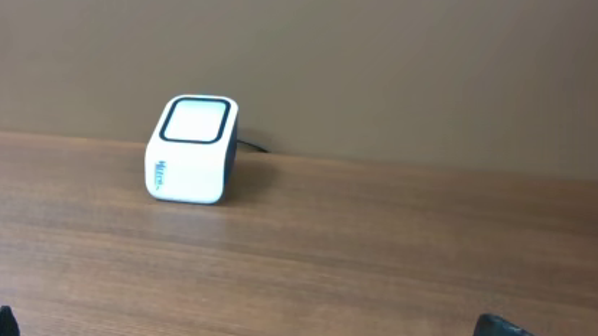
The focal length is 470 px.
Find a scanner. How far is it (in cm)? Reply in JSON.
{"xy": [191, 147], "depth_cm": 50.5}
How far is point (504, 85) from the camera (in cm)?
54.6
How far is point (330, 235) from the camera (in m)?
0.46
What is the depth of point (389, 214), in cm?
49.8
